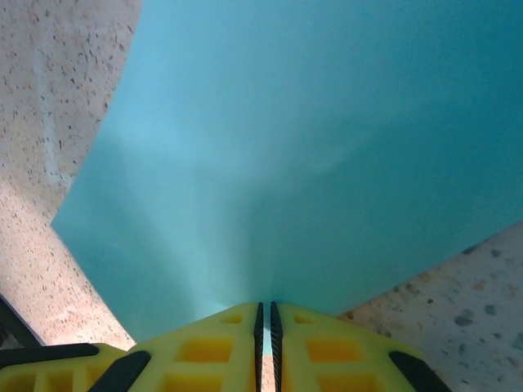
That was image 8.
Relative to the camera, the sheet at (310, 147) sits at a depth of 73 mm.
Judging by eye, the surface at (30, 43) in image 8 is 138 mm from the camera.
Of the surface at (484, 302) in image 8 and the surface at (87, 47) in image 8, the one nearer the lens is the surface at (484, 302) in image 8.
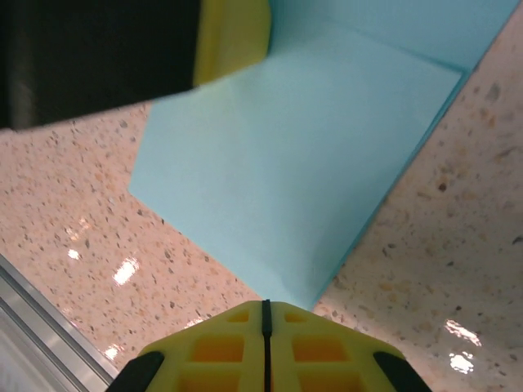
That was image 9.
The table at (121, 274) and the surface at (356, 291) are 117 mm apart.
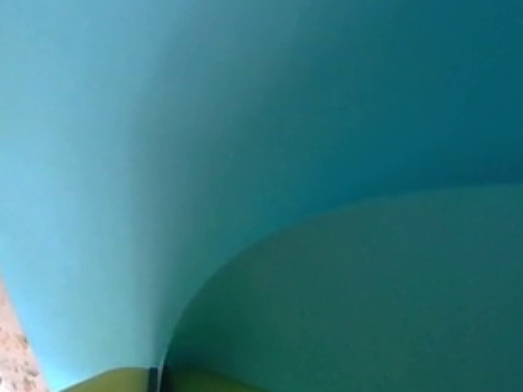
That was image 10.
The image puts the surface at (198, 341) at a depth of 90 mm.
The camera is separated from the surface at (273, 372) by 87 mm.
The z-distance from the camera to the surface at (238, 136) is 76 mm.
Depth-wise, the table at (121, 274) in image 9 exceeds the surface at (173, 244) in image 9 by 22 mm.
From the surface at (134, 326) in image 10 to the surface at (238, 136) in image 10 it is 32 mm.
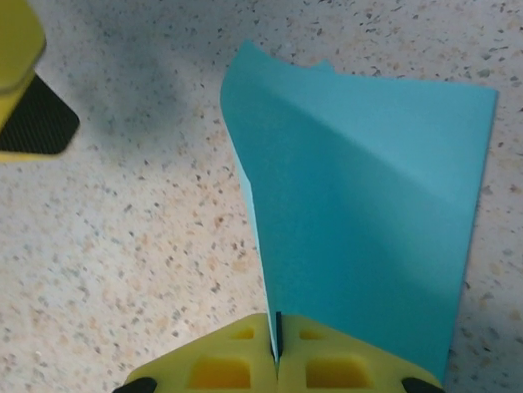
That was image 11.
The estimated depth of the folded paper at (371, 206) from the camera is 127 mm.
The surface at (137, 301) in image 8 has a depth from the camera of 143 mm.
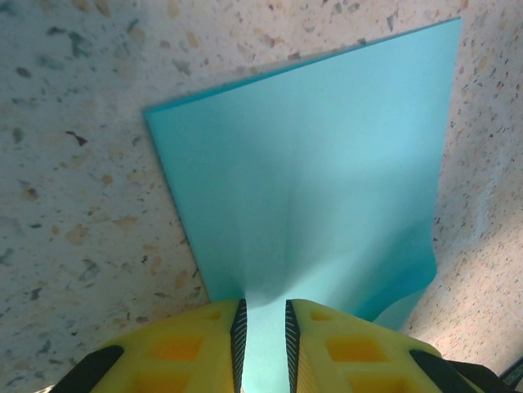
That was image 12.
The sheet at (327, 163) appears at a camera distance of 89 mm.
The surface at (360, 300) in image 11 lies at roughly 118 mm from the camera.
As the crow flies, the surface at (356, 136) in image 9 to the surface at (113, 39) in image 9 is 67 mm.
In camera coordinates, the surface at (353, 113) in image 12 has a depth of 87 mm.
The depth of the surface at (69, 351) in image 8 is 108 mm.
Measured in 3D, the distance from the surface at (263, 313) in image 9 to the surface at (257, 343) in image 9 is 14 mm.
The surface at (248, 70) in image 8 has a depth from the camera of 78 mm.
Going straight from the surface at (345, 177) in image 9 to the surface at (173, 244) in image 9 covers 81 mm.
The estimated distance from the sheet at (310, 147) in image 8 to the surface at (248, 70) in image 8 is 25 mm.
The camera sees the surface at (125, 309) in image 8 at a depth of 153 mm.
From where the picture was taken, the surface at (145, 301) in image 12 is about 76 mm away.
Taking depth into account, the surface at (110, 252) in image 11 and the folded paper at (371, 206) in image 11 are 109 mm apart.
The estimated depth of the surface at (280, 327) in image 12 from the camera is 107 mm.
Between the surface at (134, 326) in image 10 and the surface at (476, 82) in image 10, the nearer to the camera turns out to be the surface at (476, 82) in image 10.
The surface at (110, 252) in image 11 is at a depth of 166 mm.
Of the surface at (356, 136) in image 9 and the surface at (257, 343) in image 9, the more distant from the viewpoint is the surface at (356, 136) in image 9.
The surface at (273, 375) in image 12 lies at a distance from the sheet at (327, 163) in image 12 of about 81 mm.
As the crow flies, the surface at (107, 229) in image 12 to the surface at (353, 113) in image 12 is 67 mm.
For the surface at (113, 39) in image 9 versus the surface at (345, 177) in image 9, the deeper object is the surface at (345, 177) in image 9.
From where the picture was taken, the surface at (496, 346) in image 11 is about 101 mm away.
